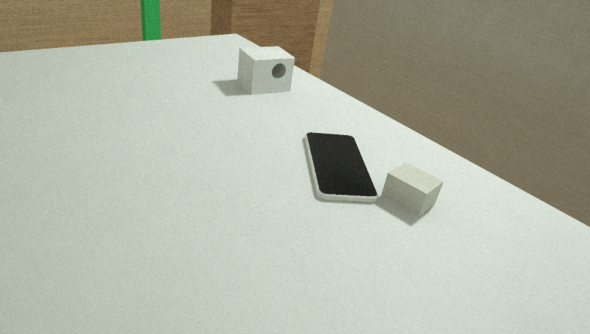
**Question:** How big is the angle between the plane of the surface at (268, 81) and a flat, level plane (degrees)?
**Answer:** 90°

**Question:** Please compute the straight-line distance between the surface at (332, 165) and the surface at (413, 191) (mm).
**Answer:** 111 mm

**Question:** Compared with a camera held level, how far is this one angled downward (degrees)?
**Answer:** 32°

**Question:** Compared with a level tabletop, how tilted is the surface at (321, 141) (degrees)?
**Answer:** 0°

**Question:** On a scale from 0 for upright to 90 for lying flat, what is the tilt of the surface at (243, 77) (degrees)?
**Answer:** 0°

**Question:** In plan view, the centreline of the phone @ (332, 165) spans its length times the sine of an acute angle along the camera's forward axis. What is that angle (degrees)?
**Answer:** 85°

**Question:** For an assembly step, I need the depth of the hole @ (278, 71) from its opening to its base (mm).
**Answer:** 33 mm

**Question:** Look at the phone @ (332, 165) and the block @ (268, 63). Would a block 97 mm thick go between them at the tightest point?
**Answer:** Yes

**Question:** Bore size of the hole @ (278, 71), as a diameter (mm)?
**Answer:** 27 mm

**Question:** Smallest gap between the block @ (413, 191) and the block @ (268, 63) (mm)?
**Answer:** 299 mm

